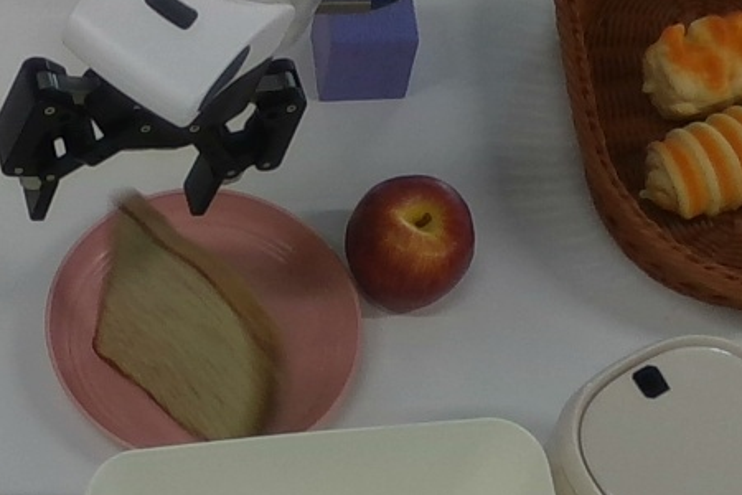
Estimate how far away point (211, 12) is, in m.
0.586
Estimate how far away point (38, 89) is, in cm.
67.7
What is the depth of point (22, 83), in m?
0.692
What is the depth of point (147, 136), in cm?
70.5
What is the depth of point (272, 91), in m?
0.722
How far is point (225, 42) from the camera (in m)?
0.586
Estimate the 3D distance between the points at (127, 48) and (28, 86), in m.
0.117
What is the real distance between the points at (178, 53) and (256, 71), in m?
0.084
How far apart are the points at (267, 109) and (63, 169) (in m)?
0.106
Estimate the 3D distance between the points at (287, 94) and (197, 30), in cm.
14.4
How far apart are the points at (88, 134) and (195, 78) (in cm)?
15.1
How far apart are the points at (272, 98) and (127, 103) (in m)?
0.080
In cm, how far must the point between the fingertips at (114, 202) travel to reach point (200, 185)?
4.7
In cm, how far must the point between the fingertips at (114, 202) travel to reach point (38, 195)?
5.2
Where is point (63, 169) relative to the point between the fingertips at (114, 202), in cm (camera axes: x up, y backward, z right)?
0.7, 6.0, -2.3
